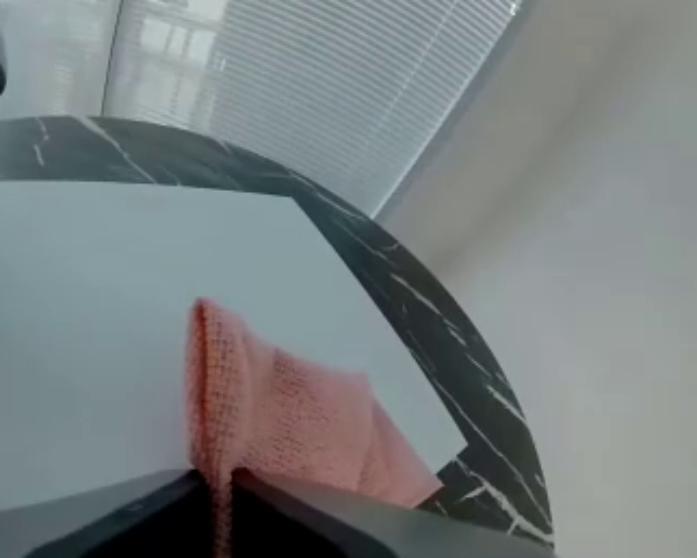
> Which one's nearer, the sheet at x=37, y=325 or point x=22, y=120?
The sheet at x=37, y=325 sits closer.
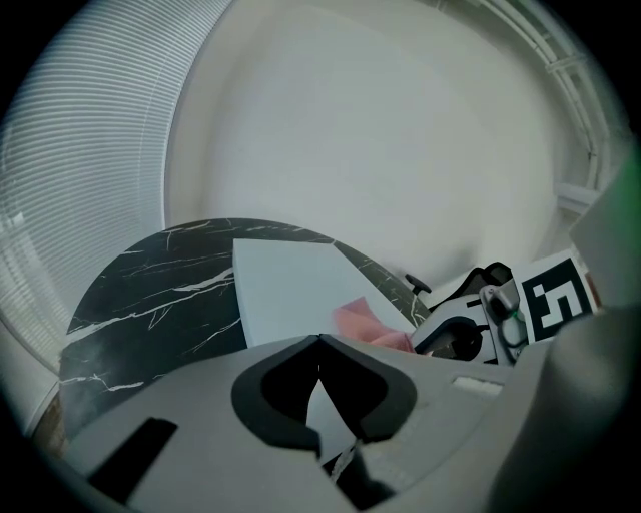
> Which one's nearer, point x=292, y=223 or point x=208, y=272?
Point x=208, y=272 sits closer.
